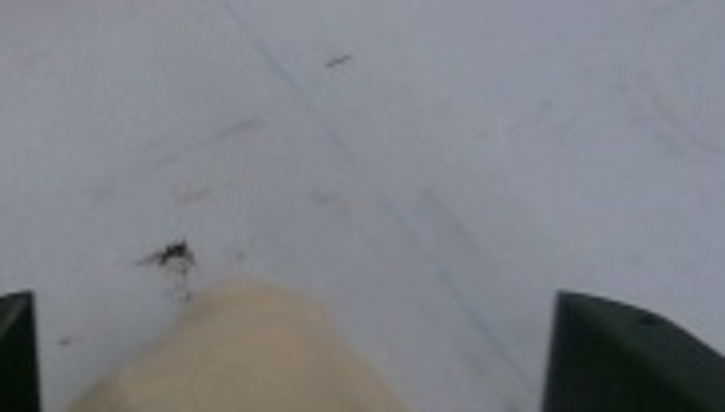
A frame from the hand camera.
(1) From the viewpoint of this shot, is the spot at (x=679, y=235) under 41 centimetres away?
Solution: Yes.
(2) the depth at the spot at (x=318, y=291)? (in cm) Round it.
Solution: Approximately 16 centimetres.
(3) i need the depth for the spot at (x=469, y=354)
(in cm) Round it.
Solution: Approximately 15 centimetres.
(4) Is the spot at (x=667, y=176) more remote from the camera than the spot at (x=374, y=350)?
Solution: Yes.
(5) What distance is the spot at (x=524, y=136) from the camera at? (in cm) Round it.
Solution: Approximately 19 centimetres.
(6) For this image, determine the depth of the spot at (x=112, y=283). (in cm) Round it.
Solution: Approximately 15 centimetres.
